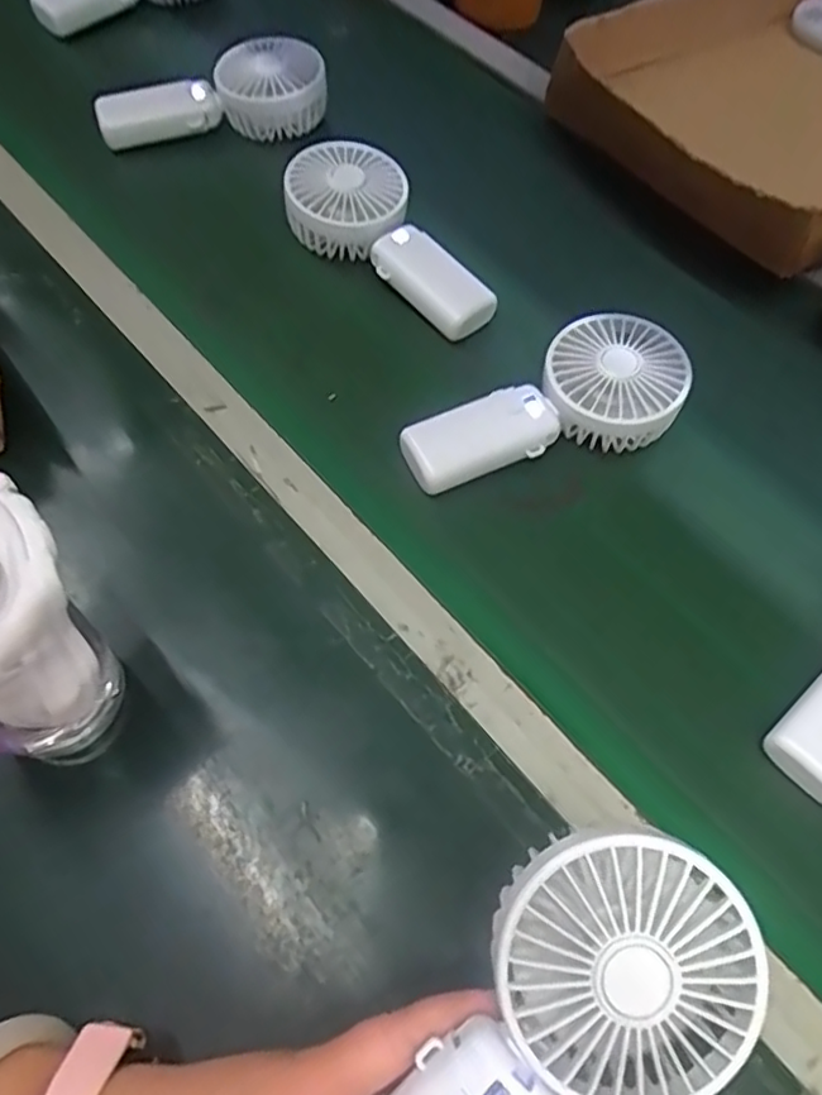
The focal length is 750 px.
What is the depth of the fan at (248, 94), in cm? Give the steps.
Edge pixels: (95, 114), (327, 81)
True size: about 19.7 cm
Apparent size = sqrt((327 - 95)^2 + (114 - 81)^2) = 234 px
Distance = focal length * true size / apparent size = 750 * 19.7 / 234 = 63.1 cm
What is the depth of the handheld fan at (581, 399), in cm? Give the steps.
Edge pixels: (400, 432), (691, 367)
True size: about 18.8 cm
Apparent size = sqrt((691 - 400)^2 + (432 - 367)^2) = 298 px
Distance = focal length * true size / apparent size = 750 * 18.8 / 298 = 47.3 cm
